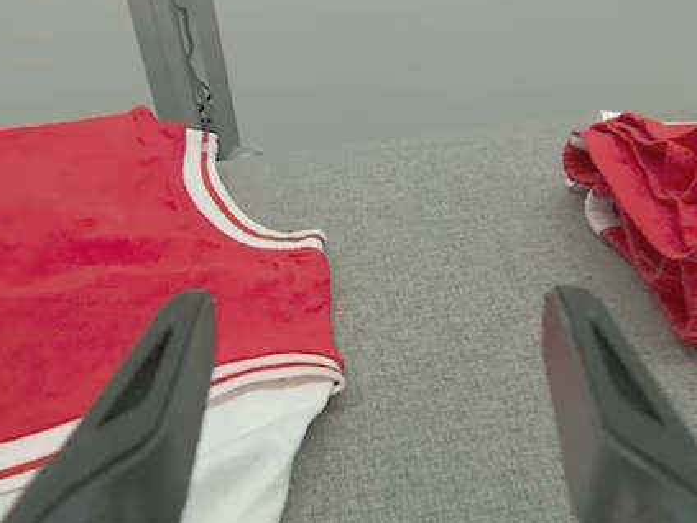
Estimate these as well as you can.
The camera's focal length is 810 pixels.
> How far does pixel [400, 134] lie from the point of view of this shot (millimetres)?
approx. 733 millimetres
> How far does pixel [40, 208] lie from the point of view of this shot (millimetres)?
approx. 341 millimetres
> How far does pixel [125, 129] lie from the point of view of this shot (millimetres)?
approx. 410 millimetres
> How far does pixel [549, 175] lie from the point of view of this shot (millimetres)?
approx. 373 millimetres
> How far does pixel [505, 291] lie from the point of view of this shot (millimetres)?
approx. 292 millimetres
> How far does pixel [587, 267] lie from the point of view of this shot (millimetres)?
approx. 301 millimetres
